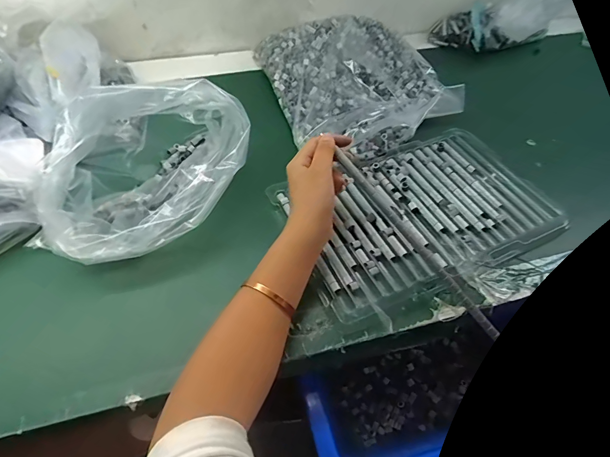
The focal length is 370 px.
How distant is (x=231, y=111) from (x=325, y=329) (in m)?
0.244

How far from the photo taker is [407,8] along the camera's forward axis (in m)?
0.943

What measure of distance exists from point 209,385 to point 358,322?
146 mm

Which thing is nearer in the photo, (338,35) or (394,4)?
(338,35)

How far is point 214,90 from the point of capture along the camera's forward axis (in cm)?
37.8

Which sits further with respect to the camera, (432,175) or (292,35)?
(292,35)

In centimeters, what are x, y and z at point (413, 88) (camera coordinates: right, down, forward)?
(16.6, -21.4, 56.5)

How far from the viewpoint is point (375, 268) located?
0.386m

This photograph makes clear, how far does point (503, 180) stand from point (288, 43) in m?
0.385

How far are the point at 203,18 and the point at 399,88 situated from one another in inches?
13.82

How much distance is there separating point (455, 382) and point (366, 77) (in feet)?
1.507

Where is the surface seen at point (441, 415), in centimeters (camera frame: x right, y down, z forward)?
(17.3, 23.7, 47.0)

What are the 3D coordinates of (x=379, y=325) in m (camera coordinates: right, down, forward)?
(0.072, 0.094, 0.359)

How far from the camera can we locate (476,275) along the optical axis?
398 mm

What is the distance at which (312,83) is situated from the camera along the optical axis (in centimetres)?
56.6

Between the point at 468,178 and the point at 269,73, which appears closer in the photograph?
the point at 468,178

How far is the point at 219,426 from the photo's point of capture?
259 millimetres

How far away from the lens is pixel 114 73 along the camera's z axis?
560mm

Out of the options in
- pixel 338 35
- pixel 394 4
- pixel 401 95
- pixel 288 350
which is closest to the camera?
pixel 288 350

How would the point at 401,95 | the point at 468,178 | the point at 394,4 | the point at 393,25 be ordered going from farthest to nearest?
the point at 393,25 > the point at 394,4 > the point at 401,95 > the point at 468,178

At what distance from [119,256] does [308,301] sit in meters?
0.194

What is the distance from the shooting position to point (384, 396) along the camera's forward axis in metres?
0.485

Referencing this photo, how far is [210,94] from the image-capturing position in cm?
38.3
